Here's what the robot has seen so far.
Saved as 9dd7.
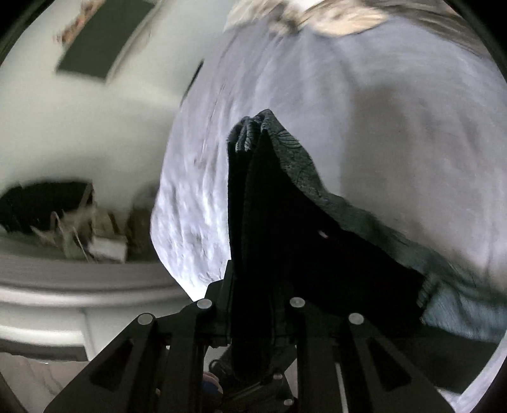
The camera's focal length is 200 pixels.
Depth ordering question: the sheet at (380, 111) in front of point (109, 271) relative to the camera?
yes
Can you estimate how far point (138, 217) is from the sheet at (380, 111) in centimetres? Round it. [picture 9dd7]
about 123 centimetres
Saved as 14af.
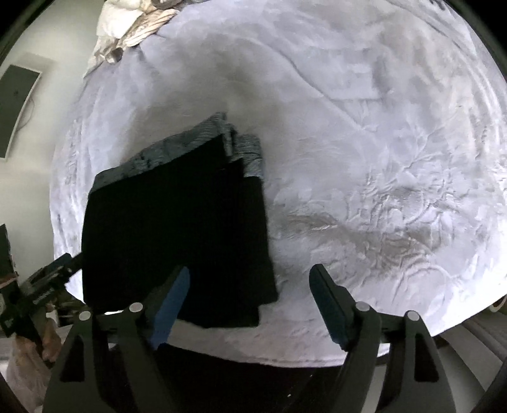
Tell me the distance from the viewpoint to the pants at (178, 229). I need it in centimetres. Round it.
about 16 centimetres
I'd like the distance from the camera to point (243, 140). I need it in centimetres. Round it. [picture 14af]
about 18 centimetres
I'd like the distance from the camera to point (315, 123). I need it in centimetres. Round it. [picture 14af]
about 19 centimetres
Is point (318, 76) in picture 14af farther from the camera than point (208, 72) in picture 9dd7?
no
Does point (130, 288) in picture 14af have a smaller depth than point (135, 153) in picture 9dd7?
yes
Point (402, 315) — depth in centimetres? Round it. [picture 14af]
about 13 centimetres
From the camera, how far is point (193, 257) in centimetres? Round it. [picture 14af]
about 15 centimetres
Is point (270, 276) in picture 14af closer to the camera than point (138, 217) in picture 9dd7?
yes
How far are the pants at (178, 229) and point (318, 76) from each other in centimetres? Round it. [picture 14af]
about 24 centimetres
